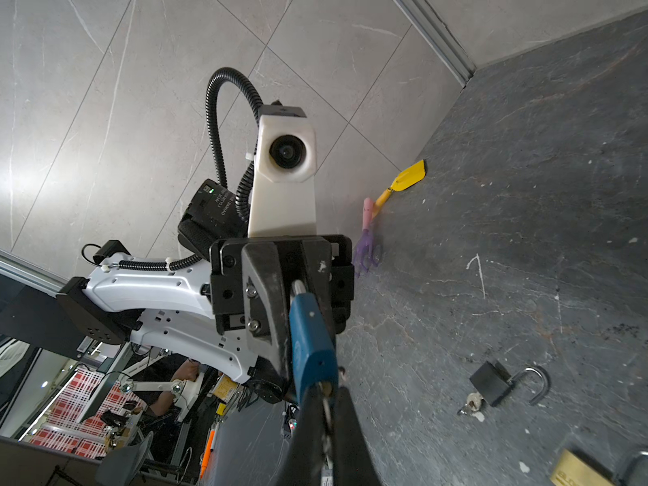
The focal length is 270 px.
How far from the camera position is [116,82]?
598 millimetres

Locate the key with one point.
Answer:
(327, 399)

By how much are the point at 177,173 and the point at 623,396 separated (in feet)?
2.63

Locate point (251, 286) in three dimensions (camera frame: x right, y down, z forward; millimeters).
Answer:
(-44, 25, 166)

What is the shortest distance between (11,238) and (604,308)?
42.08 inches

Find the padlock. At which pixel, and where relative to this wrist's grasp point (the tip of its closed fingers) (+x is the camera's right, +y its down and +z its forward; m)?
[312, 345], offset (-0.004, -0.017, 0.001)

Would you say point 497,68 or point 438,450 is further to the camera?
point 497,68

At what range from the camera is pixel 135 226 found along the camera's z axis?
690 mm

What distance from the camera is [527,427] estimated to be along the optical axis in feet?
0.81

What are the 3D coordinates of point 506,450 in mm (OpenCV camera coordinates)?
(171, 181, 250)

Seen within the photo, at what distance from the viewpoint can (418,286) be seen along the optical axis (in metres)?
0.45

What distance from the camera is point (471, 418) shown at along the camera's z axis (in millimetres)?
289

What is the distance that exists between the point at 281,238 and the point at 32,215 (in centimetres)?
79.8

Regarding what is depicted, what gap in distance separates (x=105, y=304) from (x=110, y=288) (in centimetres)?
3.4

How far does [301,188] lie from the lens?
0.581 ft

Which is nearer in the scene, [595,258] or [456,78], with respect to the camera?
[595,258]

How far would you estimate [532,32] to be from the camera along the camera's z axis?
1.708 ft

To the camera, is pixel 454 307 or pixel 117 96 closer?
pixel 454 307

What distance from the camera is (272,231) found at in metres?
0.19
